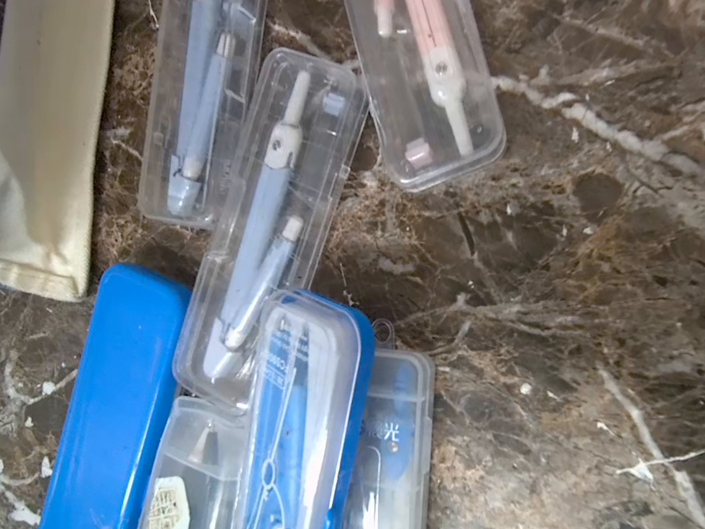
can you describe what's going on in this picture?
several plastic cases, most of them clear and some bright blue, are lying on a dark brown stone-look surface. a few of the clear ones hold drawing compasses in light blue or pink. a cream-colored fabric-looking item sits at the upper left.

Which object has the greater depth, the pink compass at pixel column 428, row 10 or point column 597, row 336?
pink compass at pixel column 428, row 10

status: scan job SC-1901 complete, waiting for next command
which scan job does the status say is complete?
the completed scan job is SC-1901.

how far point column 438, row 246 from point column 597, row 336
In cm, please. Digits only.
6.7

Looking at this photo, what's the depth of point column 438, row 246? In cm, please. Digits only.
18.5

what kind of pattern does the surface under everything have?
brown marble with pale veins

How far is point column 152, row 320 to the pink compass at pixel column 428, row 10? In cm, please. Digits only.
16.6

